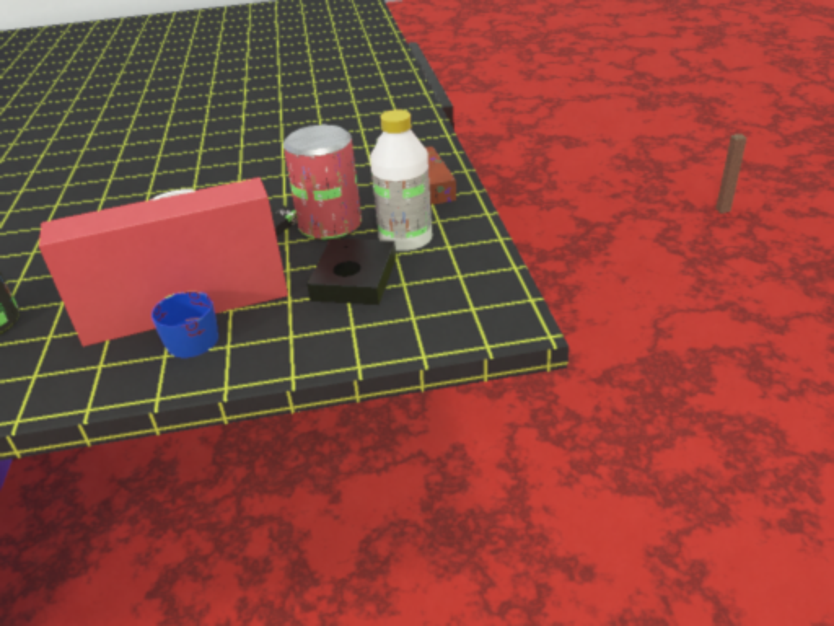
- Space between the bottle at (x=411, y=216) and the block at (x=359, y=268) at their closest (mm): 15
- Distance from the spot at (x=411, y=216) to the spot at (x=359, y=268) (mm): 83
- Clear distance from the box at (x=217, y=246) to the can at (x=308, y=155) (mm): 71
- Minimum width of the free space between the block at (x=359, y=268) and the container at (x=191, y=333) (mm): 93
